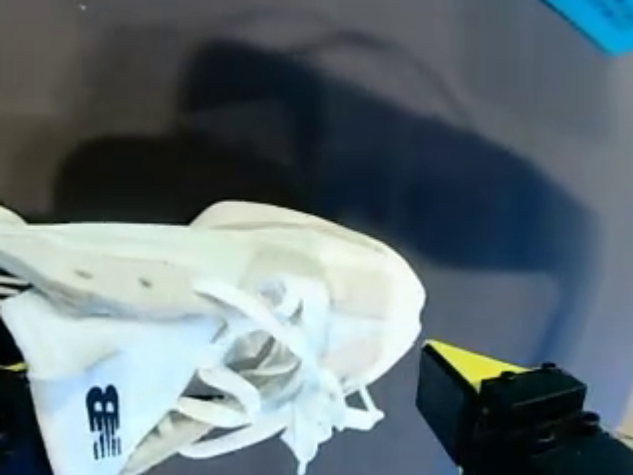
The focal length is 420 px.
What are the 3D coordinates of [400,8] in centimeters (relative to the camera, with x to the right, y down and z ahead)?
(6.3, -15.8, 26.0)

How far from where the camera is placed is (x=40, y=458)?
61 millimetres

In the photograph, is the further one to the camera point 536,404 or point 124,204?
point 124,204

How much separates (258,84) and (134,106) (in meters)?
0.068

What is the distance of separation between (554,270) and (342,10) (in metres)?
0.327

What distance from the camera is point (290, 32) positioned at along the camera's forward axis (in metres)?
0.221

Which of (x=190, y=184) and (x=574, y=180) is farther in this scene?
(x=574, y=180)

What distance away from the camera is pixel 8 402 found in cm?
6.0

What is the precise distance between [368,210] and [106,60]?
0.173 metres

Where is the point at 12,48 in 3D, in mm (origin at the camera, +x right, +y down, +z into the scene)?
(-145, -89, 148)

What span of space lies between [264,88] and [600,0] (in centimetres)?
40.6

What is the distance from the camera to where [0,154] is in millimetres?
154

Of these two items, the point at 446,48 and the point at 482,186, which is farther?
the point at 482,186

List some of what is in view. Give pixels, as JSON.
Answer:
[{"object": "tongue", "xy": [92, 430]}, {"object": "laces", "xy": [272, 326]}, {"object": "shoe", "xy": [204, 284]}]

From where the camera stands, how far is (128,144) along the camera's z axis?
0.185 metres

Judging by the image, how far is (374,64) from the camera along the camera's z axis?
251mm

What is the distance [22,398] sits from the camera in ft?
0.204

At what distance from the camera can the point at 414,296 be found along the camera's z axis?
0.679ft
